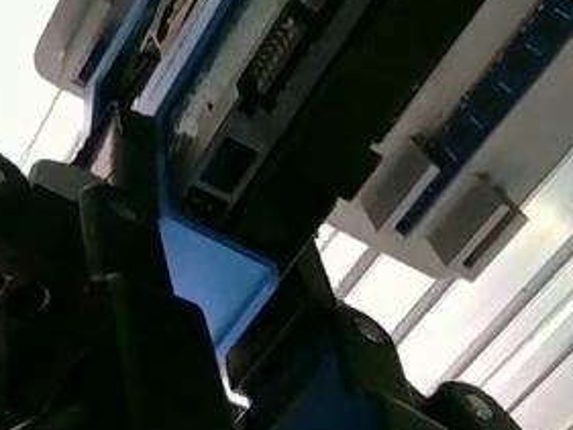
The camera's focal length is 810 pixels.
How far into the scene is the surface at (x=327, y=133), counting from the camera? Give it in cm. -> 12.5 cm
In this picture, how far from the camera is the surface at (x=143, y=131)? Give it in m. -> 0.142 m
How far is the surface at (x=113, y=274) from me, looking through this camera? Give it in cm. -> 9.5 cm
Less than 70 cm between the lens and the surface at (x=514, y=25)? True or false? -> True
